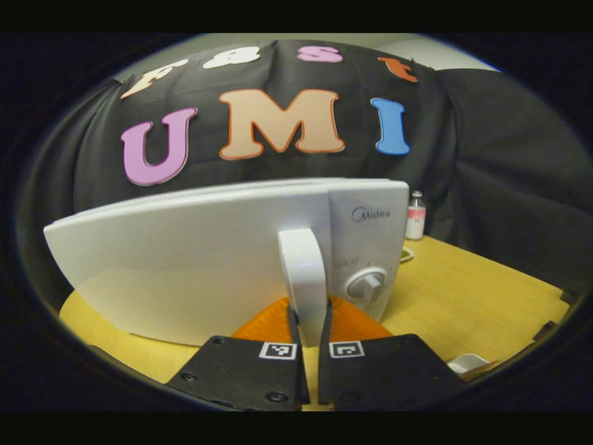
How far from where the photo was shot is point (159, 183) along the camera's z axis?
491mm

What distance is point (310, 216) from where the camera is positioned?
13.7 cm

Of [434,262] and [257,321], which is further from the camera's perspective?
[434,262]

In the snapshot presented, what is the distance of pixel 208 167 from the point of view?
20.17 inches

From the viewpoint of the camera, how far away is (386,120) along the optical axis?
1.789 feet

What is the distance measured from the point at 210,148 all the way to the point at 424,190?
768 millimetres

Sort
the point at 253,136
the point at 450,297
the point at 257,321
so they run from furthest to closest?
the point at 253,136, the point at 450,297, the point at 257,321

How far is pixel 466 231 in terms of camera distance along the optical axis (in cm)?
60.1

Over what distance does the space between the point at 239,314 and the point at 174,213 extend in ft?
0.37

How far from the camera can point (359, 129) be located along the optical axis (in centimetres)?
54.7

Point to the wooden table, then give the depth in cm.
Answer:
(472,290), 23.5 cm

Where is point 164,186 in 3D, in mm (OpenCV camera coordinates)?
(-408, -128, 500)

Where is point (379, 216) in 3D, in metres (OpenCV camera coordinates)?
(0.068, -0.006, 0.151)

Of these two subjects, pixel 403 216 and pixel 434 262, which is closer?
pixel 403 216

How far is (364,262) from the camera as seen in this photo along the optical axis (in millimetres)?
162

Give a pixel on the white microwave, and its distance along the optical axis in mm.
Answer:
[194,266], 139 mm

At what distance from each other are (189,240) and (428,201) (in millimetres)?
816

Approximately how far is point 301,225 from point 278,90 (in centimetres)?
56.3

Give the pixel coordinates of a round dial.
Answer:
(367, 286)

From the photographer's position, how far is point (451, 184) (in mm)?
647
